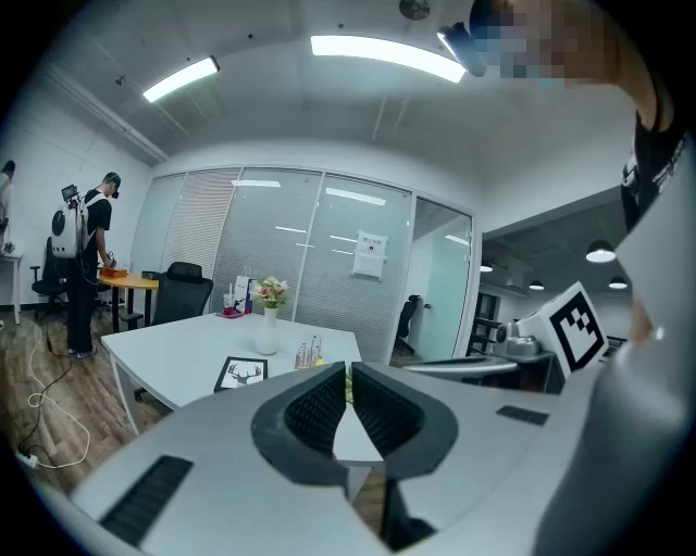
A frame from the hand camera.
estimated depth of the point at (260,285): 0.628 meters
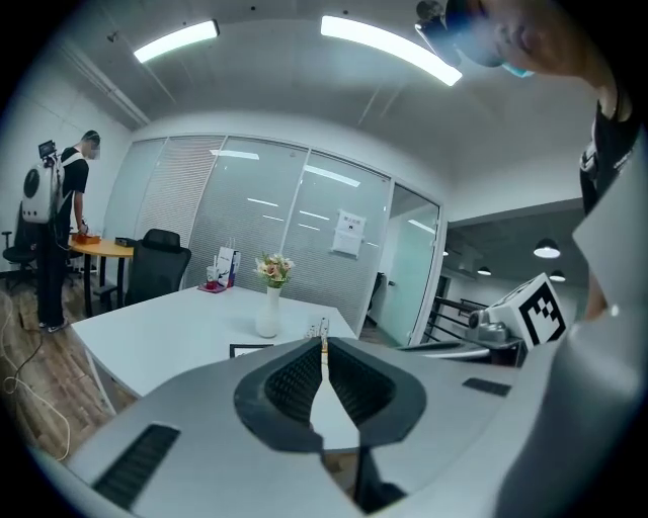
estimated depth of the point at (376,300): 2.990 meters
